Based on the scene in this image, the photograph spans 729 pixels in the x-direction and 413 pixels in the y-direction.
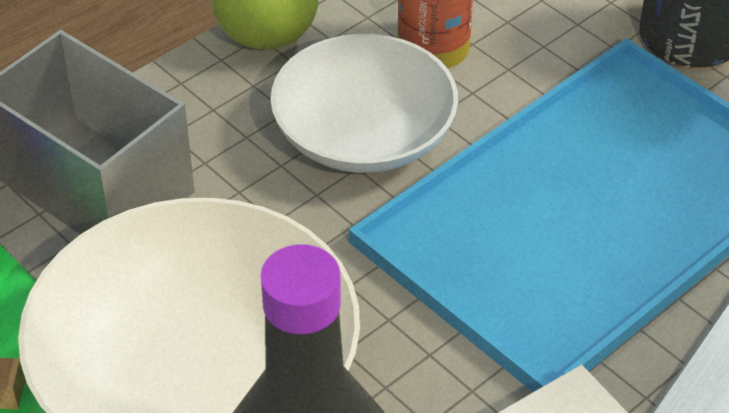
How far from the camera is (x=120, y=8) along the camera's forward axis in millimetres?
2102

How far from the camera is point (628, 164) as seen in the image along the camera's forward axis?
3.455 feet

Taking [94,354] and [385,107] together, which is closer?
[94,354]

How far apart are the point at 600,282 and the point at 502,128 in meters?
0.14

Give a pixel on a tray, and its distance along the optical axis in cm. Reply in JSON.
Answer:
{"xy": [567, 217], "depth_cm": 102.1}

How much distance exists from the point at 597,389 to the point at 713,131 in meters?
0.27

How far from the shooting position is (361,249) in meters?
1.00

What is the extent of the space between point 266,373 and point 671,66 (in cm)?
57.3

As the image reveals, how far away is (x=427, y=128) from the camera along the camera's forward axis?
106.6cm

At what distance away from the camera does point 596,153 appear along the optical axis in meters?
1.06

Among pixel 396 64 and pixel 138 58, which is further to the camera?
pixel 138 58

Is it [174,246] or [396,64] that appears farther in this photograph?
[396,64]

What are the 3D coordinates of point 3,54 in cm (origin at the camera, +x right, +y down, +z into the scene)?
(-46.1, -19.4, 204.0)

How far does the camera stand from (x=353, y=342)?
2.938 feet

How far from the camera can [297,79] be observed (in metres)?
1.08

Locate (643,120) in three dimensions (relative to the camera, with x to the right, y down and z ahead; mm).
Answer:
(189, -58, 1082)

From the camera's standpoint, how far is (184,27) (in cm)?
207.7

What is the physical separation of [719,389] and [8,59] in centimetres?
132.6
